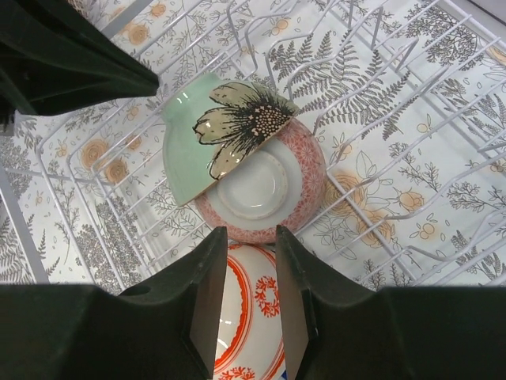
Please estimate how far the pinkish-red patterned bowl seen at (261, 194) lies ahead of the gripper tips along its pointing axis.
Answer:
2.1 inches
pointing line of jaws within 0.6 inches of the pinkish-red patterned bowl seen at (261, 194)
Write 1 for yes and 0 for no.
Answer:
0
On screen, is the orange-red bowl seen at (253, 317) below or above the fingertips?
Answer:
below
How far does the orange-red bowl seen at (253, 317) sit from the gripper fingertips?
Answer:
2.9 inches
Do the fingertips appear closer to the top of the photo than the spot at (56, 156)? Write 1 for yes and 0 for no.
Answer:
0
